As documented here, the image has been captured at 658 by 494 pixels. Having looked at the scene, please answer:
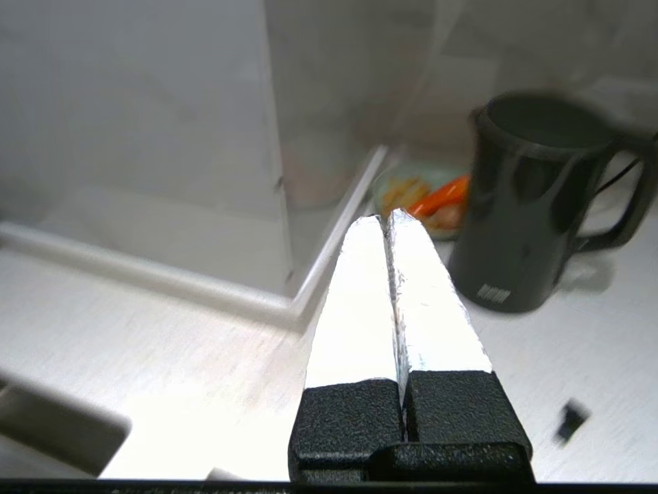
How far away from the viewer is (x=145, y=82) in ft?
1.19

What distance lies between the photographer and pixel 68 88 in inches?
15.44

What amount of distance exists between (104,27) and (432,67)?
48.2cm

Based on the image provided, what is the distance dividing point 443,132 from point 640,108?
28.1cm

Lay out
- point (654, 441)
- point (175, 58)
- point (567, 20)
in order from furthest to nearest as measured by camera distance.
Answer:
point (567, 20), point (654, 441), point (175, 58)

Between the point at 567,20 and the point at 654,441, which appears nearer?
the point at 654,441

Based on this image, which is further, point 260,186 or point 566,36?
point 566,36

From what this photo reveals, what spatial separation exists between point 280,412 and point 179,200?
0.824 feet

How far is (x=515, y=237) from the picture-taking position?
1.509 ft

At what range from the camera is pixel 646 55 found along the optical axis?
578mm

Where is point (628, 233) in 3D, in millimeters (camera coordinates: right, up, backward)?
(332, 15, -474)

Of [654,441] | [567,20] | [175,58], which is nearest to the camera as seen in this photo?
[175,58]

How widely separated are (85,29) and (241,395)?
1.228 ft

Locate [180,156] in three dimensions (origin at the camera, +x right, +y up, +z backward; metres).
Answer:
(-0.135, 0.083, -0.414)

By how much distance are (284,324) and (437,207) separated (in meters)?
0.30

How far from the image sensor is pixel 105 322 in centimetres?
57.1

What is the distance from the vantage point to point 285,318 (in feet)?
1.77

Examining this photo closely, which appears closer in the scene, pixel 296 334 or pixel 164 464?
pixel 164 464

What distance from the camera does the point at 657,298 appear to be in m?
0.58

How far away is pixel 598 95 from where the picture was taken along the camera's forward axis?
24.60 inches

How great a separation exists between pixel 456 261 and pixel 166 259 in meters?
0.37

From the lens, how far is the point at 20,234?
614 millimetres

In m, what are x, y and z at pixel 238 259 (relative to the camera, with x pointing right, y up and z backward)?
(-0.102, -0.015, -0.512)
